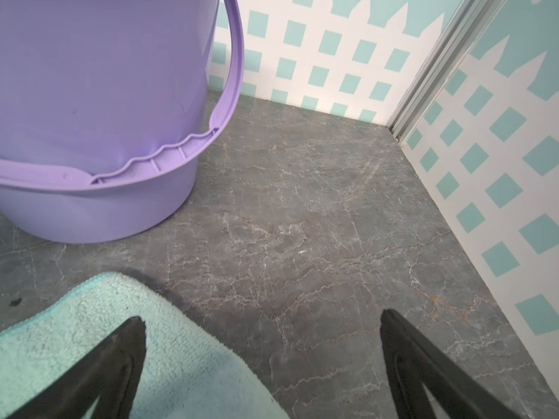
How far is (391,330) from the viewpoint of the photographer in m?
0.090

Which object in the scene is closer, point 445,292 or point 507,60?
point 445,292

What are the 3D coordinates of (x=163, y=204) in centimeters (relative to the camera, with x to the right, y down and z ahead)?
(-9.5, -0.4, 18.4)

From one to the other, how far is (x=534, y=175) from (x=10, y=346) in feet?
1.611

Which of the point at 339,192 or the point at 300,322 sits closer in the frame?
the point at 300,322

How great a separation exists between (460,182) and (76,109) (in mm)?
467

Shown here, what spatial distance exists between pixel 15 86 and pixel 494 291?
0.461 metres

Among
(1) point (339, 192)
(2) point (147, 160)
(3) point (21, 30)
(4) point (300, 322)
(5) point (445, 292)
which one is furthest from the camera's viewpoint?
(1) point (339, 192)

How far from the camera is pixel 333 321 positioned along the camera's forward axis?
0.647ft

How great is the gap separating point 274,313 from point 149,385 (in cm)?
9.2

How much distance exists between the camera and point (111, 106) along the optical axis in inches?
4.33

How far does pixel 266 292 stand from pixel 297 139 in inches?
9.31

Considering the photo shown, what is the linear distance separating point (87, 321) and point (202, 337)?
71 mm

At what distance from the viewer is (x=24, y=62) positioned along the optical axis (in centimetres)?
8.3

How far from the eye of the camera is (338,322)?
198mm

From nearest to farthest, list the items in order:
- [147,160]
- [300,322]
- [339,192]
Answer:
[147,160], [300,322], [339,192]

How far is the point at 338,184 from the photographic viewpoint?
1.039 ft

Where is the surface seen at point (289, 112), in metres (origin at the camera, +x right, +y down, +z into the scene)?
(0.015, -0.156, 0.407)

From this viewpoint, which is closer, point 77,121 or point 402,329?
point 402,329

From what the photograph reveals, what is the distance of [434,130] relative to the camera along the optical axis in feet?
1.440

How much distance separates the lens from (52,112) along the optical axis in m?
0.099

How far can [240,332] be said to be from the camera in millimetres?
170

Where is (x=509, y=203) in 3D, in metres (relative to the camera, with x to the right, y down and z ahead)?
(0.287, -0.008, 0.322)
